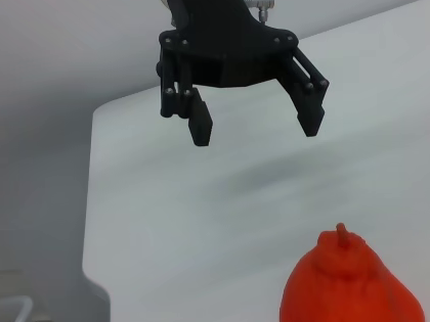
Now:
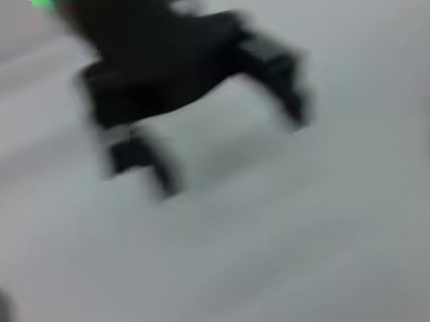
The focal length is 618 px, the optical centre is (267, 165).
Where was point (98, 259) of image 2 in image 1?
[172, 262]
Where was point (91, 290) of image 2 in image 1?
[162, 290]
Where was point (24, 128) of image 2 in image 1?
[116, 145]
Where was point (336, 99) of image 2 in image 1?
[426, 139]
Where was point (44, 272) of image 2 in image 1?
[118, 269]
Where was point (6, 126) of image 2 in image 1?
[100, 142]
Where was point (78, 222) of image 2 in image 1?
[156, 228]
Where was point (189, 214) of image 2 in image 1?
[267, 230]
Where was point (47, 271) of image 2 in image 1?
[121, 269]
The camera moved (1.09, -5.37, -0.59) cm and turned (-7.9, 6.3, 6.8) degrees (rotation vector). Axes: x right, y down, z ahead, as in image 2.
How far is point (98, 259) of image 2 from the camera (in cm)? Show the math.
Same point in image 1: (172, 262)
Lens distortion: small
With the camera's turn undone = (172, 262) rotated by (7.9, -6.3, -6.8) degrees = (110, 192)
Parallax in y = 192 - 259 = -67 px
Pixels from centre = 192 - 165 = 27 px
Depth = (focal length × move down - pixels from centre × move ahead) / parallax = (618 × (-5.37) - 27 × (-0.59)) / (-67) = (-3318.66 - (-15.93)) / (-67) = -3302.73 / (-67) = 49.3 cm
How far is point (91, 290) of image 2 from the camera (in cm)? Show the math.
Same point in image 1: (162, 290)
Lens distortion: small
With the camera's turn undone = (162, 290) rotated by (7.9, -6.3, -6.8) degrees = (104, 221)
Parallax in y = 221 - 290 = -69 px
Pixels from centre = 221 - 165 = 56 px
Depth = (focal length × move down - pixels from centre × move ahead) / parallax = (618 × (-5.37) - 56 × (-0.59)) / (-69) = (-3318.66 - (-33.04)) / (-69) = -3285.62 / (-69) = 47.6 cm
